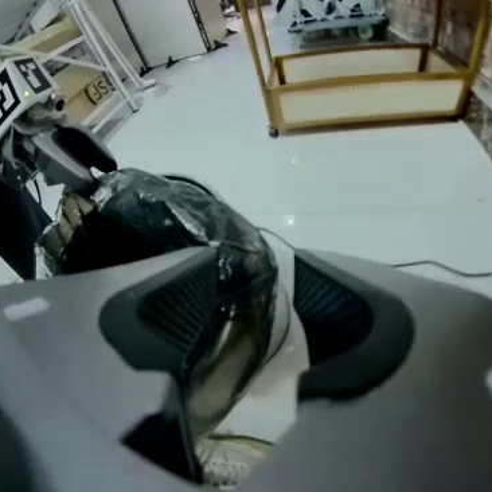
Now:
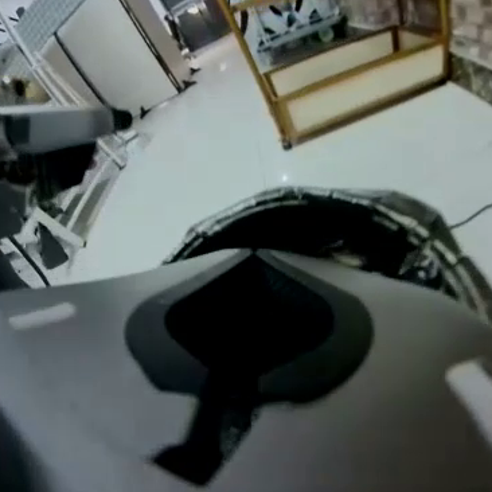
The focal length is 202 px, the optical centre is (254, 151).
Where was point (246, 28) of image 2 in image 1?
[283, 6]
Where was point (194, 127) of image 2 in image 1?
[207, 90]
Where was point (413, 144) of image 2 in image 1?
[390, 171]
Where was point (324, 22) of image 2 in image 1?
[365, 18]
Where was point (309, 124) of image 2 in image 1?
[300, 119]
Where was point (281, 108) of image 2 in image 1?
[273, 97]
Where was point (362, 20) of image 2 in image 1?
[401, 29]
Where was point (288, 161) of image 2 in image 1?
[265, 151]
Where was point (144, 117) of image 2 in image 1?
[170, 67]
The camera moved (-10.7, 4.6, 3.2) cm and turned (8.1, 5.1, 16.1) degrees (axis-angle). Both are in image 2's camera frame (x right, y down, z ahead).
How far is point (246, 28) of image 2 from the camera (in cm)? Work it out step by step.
Same point in image 1: (283, 6)
Lens distortion: too large to triangulate
Depth by eye ≈ 121.7 cm
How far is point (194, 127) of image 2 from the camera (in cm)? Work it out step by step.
Same point in image 1: (207, 90)
Lens distortion: small
Corrected for the turn = (207, 90) rotated by (-8.1, -5.1, -16.1) degrees = (178, 136)
Shift in x = 178 − 194 = -16 px
Pixels from centre = 178 − 254 = -76 px
Depth = (focal length × move right − pixels from centre × move ahead) / shift = (202 × (-10.7) − (-76) × 3.2) / (-16) = (-2161.4 − (-243.2)) / (-16) = -1918.2 / (-16) = 119.9 cm
